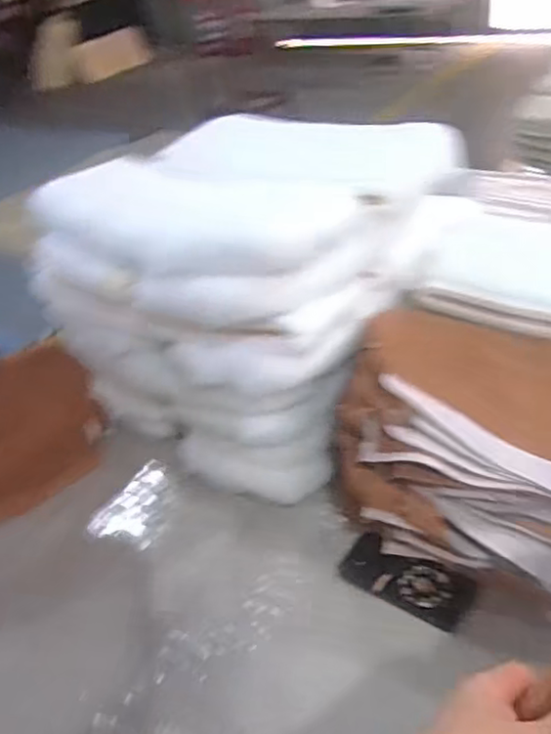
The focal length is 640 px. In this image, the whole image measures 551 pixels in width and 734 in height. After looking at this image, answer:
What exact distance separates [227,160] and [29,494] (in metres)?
0.647

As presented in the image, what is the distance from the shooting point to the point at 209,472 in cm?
99.0

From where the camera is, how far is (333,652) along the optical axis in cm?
77.0

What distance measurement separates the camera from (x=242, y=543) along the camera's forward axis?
0.914m

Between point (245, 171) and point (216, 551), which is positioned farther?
point (245, 171)

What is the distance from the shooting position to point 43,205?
0.857 m

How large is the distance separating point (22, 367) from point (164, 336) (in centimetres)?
26.9

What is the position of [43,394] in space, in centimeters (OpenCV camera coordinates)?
(-37.3, 4.4, 102.9)

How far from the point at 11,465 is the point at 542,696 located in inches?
34.26

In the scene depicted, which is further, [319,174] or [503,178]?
[503,178]

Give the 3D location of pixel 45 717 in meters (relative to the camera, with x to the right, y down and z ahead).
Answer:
(-0.266, 0.405, 0.740)

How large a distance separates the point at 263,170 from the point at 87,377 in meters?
0.443

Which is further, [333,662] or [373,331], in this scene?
[373,331]

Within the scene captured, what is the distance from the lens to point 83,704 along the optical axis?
0.745 m

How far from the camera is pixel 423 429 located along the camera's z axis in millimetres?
727

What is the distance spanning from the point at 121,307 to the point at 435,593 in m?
0.548

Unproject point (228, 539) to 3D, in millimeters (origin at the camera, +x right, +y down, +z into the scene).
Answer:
(-68, 250, 921)

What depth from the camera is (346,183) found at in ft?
3.283

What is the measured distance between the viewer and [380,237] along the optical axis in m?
0.918

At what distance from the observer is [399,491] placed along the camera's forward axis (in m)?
0.737

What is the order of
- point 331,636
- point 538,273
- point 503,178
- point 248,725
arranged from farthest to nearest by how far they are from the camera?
point 503,178, point 538,273, point 331,636, point 248,725

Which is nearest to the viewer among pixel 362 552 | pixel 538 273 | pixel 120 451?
pixel 362 552

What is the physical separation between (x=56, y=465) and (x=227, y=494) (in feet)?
1.042
